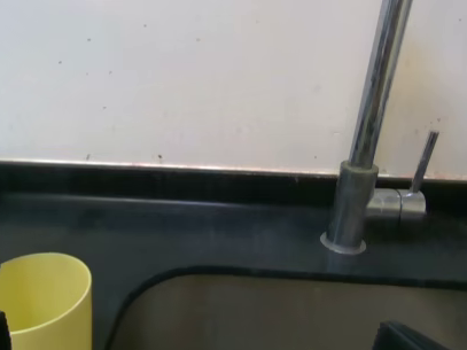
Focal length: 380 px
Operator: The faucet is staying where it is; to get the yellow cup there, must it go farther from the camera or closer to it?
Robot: Farther
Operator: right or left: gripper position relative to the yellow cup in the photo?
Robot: Right
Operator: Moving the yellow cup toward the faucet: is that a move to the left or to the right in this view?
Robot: Right
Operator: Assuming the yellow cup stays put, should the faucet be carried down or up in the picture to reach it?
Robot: Down
